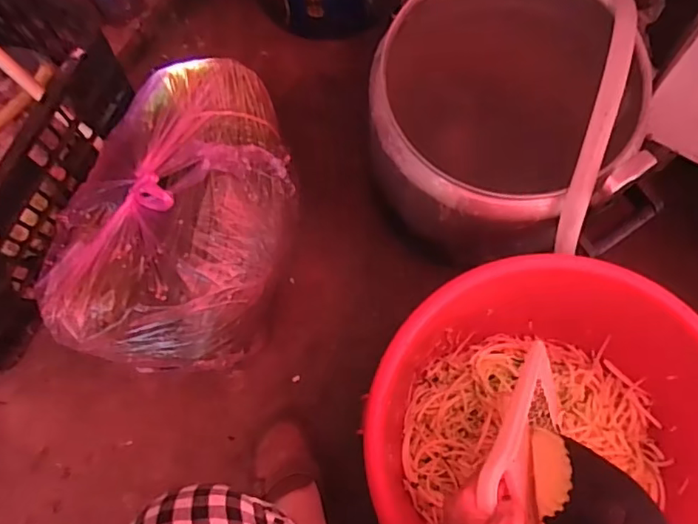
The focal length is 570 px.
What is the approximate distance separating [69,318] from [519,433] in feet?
1.734

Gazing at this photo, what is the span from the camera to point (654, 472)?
2.228 feet

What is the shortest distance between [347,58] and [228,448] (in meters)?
0.647

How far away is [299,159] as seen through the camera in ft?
3.062

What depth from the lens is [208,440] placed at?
79.1 cm

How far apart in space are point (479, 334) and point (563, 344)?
0.382 feet

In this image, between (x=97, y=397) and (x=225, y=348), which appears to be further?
(x=97, y=397)

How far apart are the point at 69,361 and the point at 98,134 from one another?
329 mm

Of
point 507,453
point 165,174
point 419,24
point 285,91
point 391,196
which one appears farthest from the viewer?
point 285,91

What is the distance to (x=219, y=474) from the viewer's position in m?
0.772

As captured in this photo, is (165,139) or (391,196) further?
(391,196)

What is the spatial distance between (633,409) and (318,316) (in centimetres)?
45.3

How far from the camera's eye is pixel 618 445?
27.01 inches

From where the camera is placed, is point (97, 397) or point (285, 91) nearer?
point (97, 397)

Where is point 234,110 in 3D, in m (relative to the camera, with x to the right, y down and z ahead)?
(-0.139, -0.181, 0.723)

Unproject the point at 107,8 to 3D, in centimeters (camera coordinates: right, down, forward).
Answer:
(-36.9, -38.3, 93.1)

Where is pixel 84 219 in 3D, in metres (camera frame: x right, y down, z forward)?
(-0.336, -0.050, 0.747)

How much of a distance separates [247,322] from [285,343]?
10.1 centimetres

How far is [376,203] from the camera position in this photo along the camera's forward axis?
0.891 metres

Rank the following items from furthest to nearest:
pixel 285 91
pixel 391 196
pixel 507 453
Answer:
pixel 285 91 → pixel 391 196 → pixel 507 453

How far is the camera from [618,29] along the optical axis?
2.125 ft

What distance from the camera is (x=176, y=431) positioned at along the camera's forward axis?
0.802 meters

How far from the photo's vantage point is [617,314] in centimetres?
66.5
